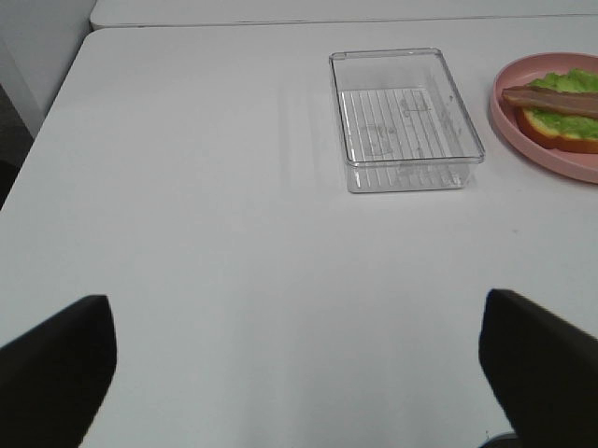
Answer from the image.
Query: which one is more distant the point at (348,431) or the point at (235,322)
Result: the point at (235,322)
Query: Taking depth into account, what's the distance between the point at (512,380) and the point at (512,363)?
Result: about 0.4 centimetres
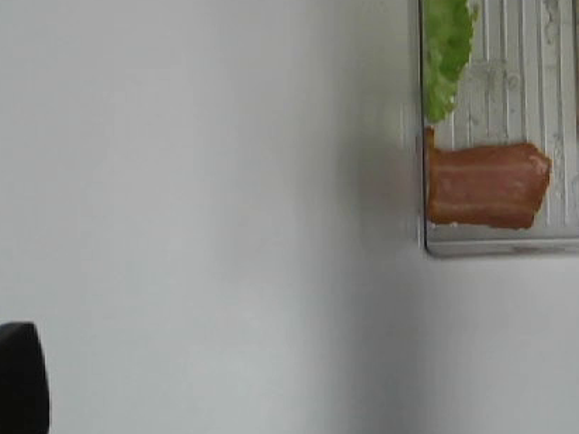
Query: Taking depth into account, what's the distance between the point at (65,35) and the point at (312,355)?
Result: about 23.2 centimetres
